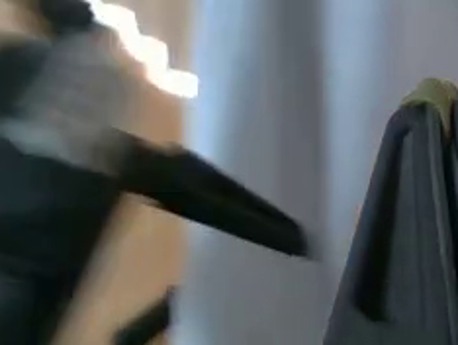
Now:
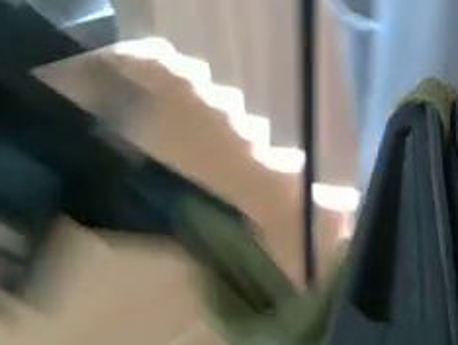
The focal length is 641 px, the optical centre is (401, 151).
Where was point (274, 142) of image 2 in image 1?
[171, 66]
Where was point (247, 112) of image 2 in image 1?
[140, 33]
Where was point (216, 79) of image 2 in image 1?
out of view
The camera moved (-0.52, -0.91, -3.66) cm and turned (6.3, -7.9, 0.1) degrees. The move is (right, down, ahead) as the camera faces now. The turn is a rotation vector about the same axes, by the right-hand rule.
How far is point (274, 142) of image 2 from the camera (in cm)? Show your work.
In image 1: (171, 66)
Lens distortion: small
Without the rotation = (171, 66) rotated by (-6.3, 7.9, -0.1) degrees = (268, 139)
Parallax in x = 268 - 274 = -6 px, too small to triangulate
Depth ≈ 130.7 cm
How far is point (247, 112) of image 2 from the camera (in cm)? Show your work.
In image 1: (140, 33)
Lens distortion: small
Without the rotation = (140, 33) rotated by (-6.3, 7.9, -0.1) degrees = (241, 109)
Parallax in x = 241 - 247 = -6 px, too small to triangulate
Depth ≈ 132.9 cm
